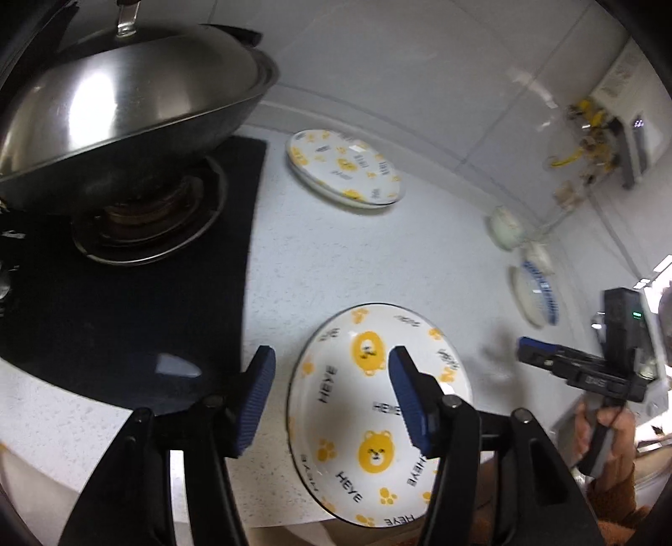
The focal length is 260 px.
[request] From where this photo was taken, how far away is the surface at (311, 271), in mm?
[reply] 289 mm
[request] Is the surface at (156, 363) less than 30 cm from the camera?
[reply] Yes
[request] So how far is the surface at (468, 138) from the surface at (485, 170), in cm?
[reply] 11.9 cm
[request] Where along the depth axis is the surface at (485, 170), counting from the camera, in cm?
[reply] 52.0 cm
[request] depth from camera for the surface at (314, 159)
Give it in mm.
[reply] 390 mm
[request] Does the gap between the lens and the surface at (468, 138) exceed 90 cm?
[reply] No
